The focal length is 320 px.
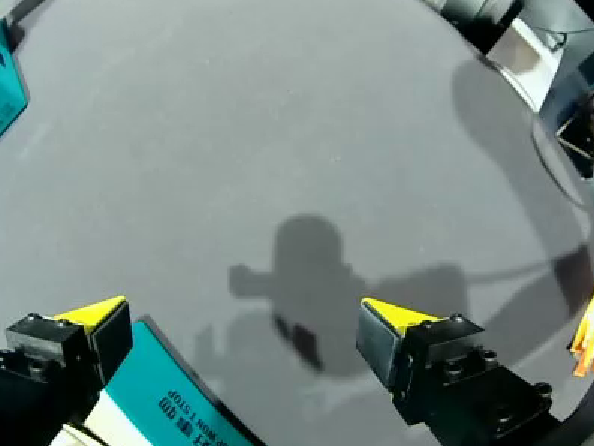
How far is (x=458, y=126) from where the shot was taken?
14.77 inches

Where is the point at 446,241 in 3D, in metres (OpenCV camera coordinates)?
(0.181, 0.026, 0.354)

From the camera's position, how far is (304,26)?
0.385 metres

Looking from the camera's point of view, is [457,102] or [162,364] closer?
[162,364]

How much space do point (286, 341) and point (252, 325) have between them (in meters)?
0.042

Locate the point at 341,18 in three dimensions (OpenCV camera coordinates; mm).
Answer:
(74, -294, 390)

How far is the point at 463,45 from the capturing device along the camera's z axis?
1.301 ft

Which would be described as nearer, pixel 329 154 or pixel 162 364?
pixel 162 364

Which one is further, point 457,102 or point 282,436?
point 457,102

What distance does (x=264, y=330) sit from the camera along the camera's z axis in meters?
0.330

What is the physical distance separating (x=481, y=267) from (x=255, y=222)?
0.287 m

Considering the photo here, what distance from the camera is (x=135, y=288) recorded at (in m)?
0.327

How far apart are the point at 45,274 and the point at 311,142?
0.389 meters

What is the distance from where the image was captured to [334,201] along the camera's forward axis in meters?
0.354

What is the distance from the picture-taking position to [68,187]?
1.106 ft

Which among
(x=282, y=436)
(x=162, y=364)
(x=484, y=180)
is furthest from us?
(x=484, y=180)

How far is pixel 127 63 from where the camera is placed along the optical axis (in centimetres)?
36.6

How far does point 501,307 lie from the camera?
34.6 cm

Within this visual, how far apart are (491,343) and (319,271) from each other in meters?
0.259

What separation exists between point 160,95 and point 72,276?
264 mm

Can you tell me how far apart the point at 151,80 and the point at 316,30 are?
0.240 metres

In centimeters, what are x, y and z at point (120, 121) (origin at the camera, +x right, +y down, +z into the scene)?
(-23.0, -13.0, 35.3)

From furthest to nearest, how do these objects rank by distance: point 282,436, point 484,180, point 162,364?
point 484,180, point 282,436, point 162,364
